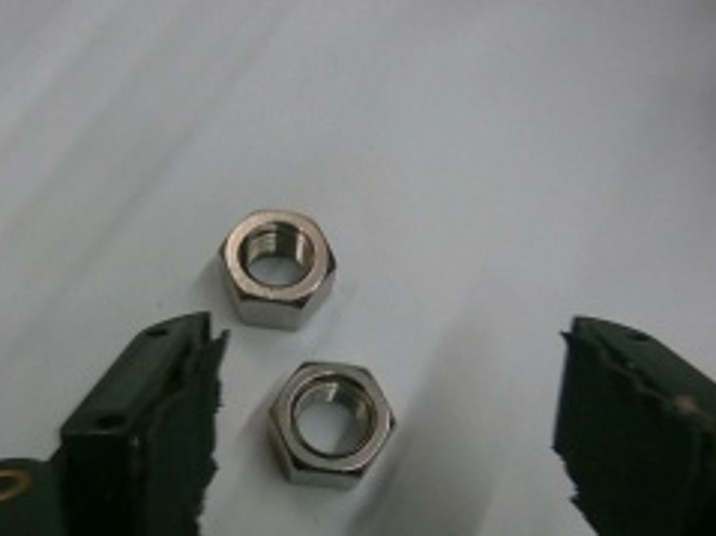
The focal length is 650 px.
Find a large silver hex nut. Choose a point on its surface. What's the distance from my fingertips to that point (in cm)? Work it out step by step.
Where the fingertips would meet: at (385, 385), depth ≈ 11.4 cm
Large silver hex nut: at (322, 462), depth ≈ 11.5 cm
Forward = object depth - fingertip depth = 11.5 - 11.4 = 0.1 cm
Right of the fingertips ≈ -1.1 cm
Down from the fingertips ≈ 1.4 cm
Straight-line distance = sqrt(forward^2 + right^2 + down^2) = sqrt(0.1^2 + (-1.1)^2 + 1.4^2) = 1.8 cm
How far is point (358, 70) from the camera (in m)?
0.165
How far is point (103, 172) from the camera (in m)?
0.145
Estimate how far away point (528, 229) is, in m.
0.152
